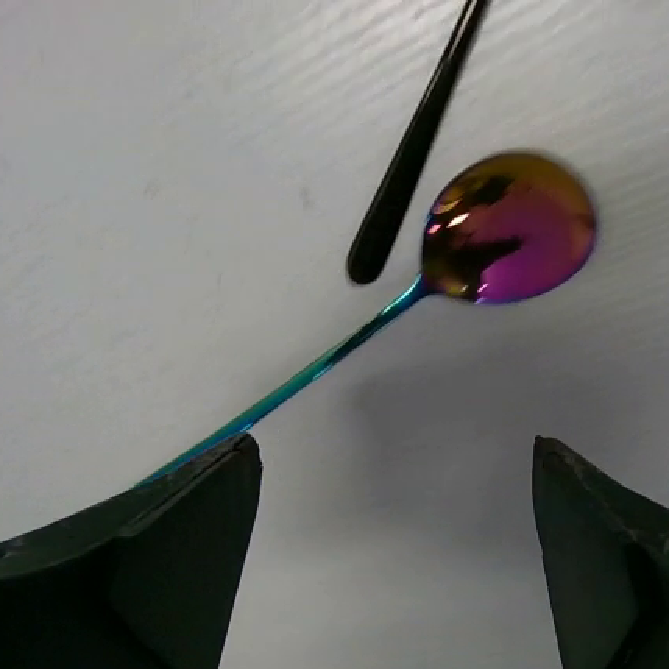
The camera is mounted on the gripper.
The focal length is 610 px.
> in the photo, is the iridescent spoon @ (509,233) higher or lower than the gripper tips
higher
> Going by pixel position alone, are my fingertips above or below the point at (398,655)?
above
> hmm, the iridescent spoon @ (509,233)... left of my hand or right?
right
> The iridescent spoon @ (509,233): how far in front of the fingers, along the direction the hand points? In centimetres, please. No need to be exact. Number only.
5
